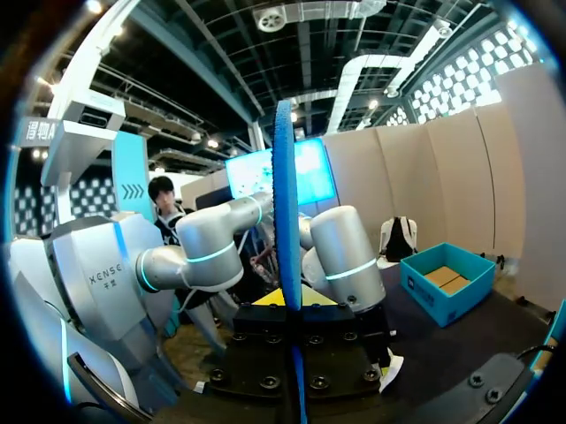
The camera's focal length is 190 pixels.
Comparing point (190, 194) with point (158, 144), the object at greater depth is point (158, 144).
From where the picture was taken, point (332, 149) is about 2.01 m away.
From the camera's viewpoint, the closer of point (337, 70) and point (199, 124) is point (337, 70).
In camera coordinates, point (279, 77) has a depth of 3.74 m.
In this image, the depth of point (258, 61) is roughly 2.92 m.
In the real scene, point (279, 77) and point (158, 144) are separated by 3.78 m, point to point.
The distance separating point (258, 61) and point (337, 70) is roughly 1.92 m.
